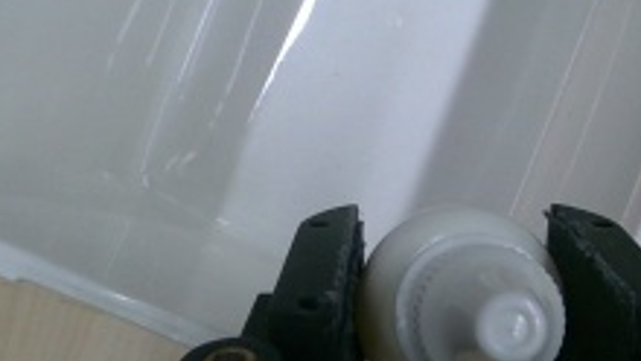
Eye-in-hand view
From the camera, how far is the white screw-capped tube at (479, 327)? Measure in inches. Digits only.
3.0
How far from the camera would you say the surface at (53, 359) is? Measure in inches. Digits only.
11.0
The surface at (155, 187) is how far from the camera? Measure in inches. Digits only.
10.9
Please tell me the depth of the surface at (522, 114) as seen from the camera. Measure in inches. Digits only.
10.0
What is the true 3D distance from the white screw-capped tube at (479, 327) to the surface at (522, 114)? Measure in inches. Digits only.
7.7
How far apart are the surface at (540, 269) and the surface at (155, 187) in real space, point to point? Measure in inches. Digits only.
8.5
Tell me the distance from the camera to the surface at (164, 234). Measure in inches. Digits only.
10.8
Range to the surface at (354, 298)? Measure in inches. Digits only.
3.6
